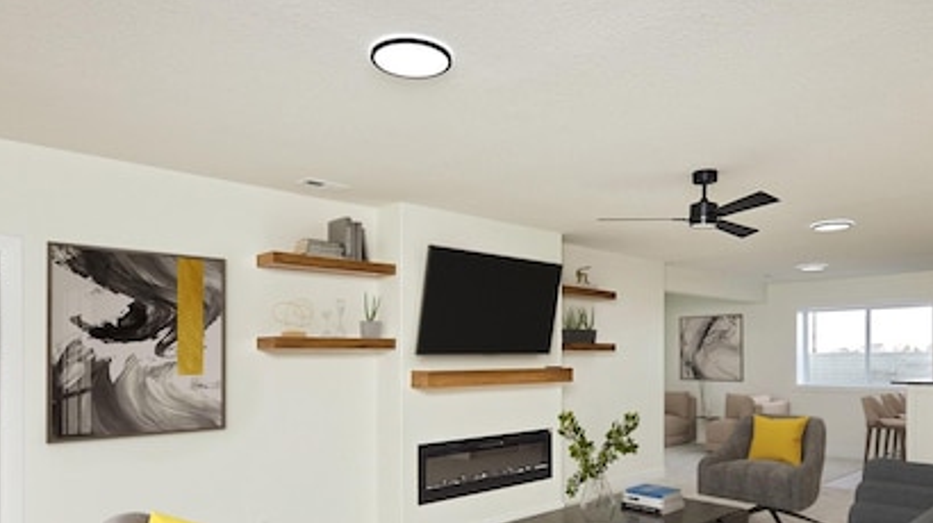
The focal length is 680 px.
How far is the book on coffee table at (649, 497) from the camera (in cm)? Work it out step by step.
Endpoints: (621, 493), (684, 503)
Real size ≈ 36.3 cm
Apparent size = √((684 − 621)² + (503 − 493)²) = 64 px
Depth = focal length × real size / apparent size = 680 × 36.3 / 64 = 385.7 cm
